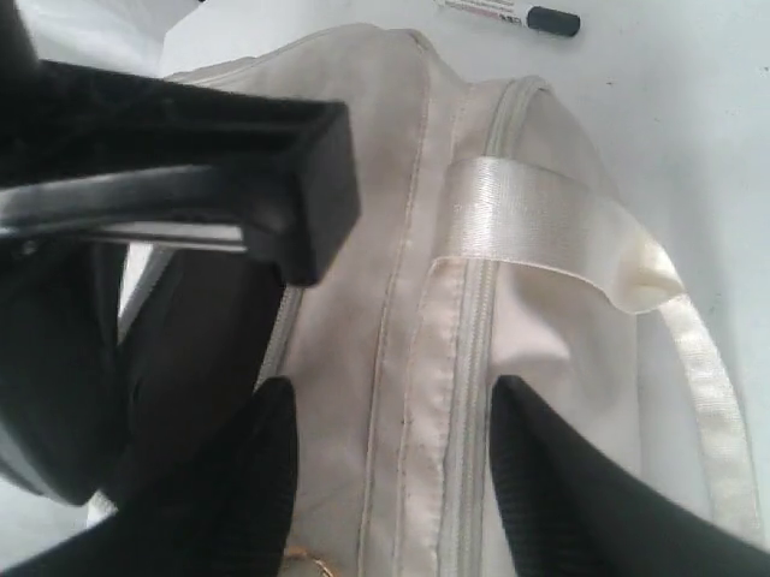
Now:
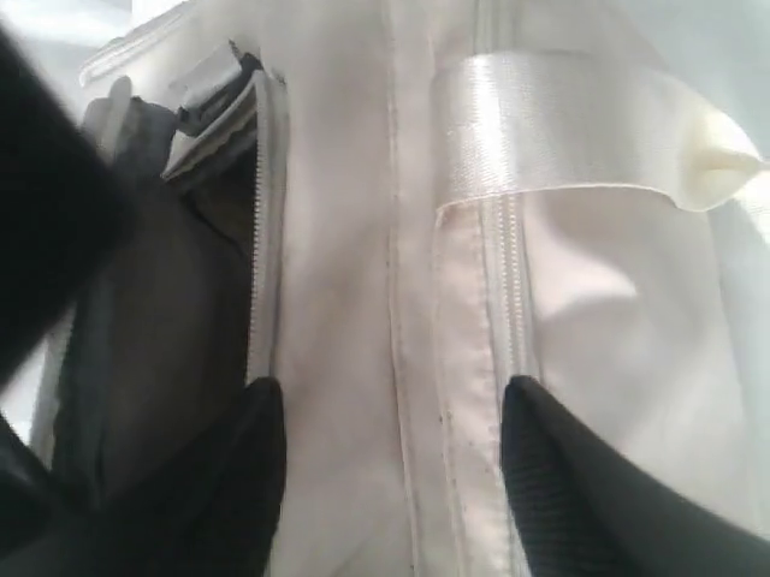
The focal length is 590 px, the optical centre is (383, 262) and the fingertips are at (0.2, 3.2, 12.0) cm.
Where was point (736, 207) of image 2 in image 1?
[659, 317]
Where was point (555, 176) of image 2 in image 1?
[526, 255]
